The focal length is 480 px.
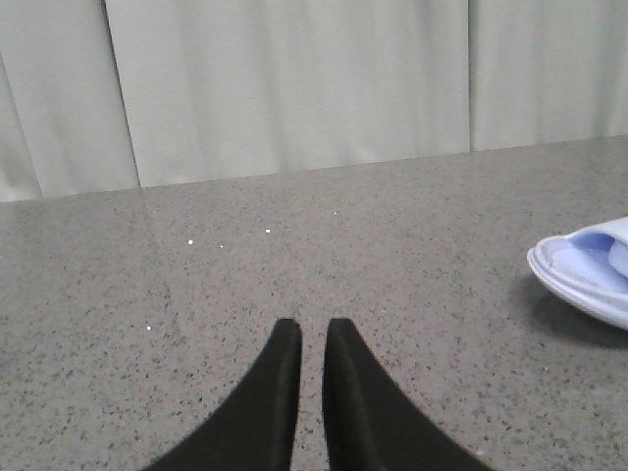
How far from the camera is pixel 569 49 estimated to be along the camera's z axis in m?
0.62

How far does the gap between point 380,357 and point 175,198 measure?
1.202 ft

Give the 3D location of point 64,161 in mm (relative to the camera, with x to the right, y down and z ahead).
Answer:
(-300, -65, 584)

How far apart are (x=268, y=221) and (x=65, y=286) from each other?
185mm

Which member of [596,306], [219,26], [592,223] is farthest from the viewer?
[219,26]

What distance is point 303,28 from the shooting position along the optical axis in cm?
57.1

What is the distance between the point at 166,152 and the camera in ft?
1.94

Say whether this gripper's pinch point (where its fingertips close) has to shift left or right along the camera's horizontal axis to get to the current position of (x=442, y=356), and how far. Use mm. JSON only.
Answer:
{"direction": "right", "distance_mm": 71}

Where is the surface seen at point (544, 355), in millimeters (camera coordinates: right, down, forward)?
(125, 76, 266)

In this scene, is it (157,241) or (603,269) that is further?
(157,241)

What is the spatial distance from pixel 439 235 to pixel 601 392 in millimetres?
193

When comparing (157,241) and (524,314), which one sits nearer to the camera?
(524,314)

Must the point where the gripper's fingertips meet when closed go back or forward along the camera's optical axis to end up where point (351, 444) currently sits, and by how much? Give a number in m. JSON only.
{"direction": "back", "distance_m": 0.046}

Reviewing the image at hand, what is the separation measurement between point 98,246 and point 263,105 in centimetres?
26.0

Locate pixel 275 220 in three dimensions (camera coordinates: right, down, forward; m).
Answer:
(-0.039, 0.004, 0.479)

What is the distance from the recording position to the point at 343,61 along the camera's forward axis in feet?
1.92

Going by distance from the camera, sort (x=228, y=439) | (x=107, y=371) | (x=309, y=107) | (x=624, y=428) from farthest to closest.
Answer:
(x=309, y=107)
(x=107, y=371)
(x=624, y=428)
(x=228, y=439)

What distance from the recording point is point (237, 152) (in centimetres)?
61.2

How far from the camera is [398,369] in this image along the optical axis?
0.870 ft

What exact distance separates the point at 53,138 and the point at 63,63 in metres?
0.09

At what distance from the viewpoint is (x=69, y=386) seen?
277mm

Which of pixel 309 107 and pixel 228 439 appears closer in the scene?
pixel 228 439

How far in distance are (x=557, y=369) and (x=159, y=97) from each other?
1.592 ft

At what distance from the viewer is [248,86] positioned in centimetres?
58.9

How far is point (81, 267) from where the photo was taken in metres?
0.42

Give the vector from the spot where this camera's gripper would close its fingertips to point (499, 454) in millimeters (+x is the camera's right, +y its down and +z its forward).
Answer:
(80, 69, 93)

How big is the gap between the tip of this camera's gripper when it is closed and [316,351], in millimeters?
175
